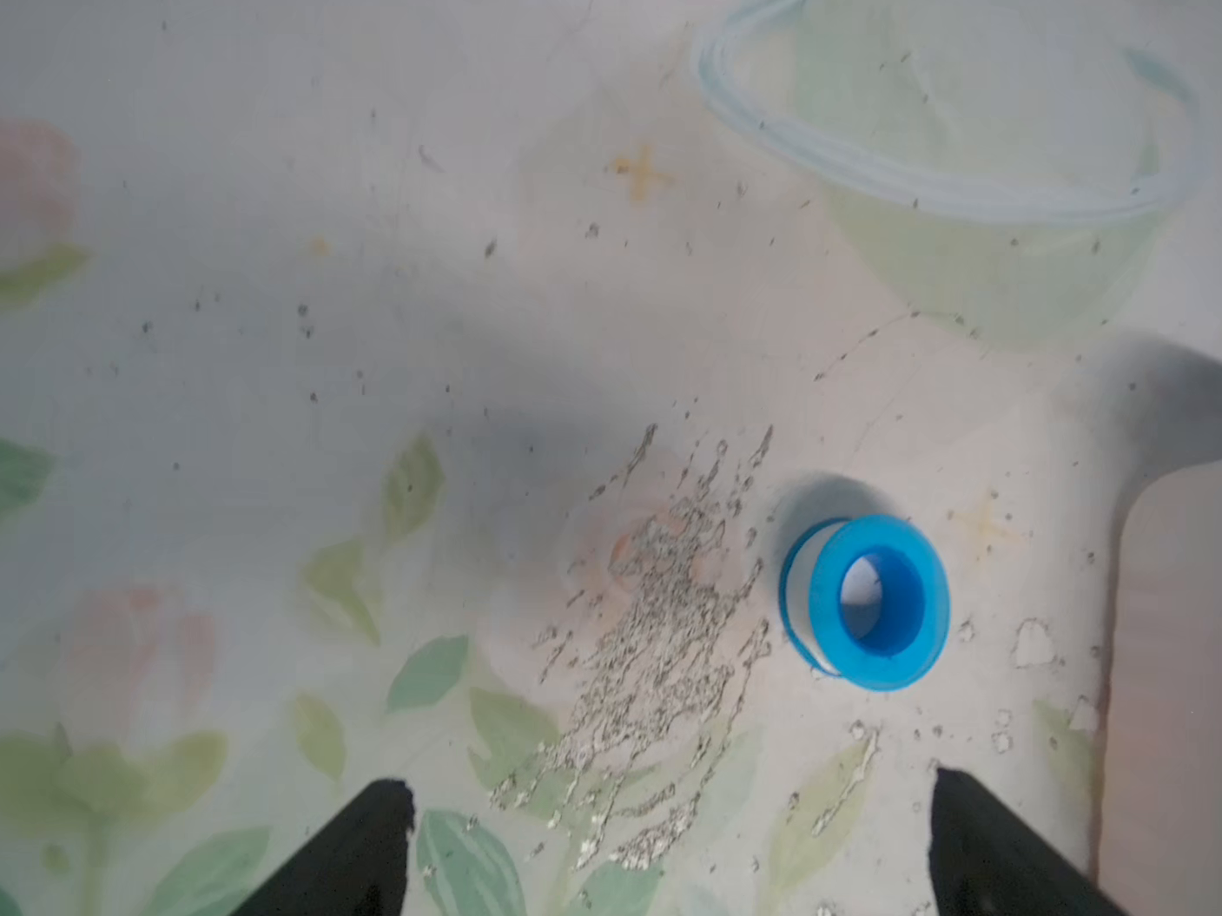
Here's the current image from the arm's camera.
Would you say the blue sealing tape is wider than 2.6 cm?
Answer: Yes.
